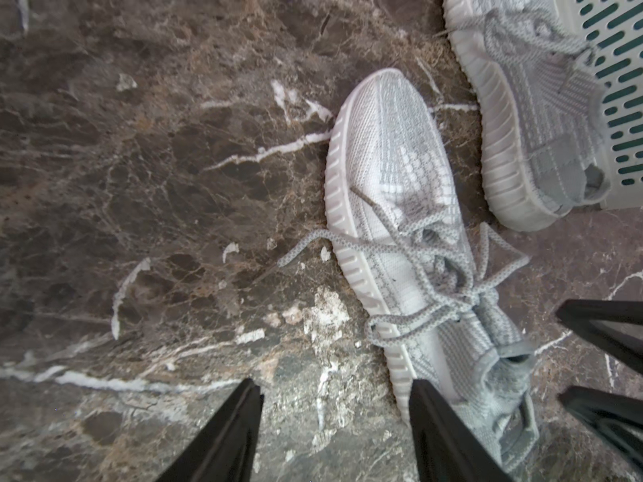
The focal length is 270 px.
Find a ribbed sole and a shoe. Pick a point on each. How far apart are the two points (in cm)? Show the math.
Ribbed sole: pixel (511, 195), depth ≈ 21.6 cm
Shoe: pixel (525, 64), depth ≈ 19.5 cm
Gap across the image ≈ 8.5 cm
Depth gap = 21.6 − 19.5 = 2.1 cm
Straight-line distance = √(gap across the image² + depth gap²) = √(8.5² + 2.1²) = 8.8 cm
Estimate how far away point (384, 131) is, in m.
0.17
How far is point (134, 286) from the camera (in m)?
0.14
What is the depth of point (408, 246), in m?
0.16
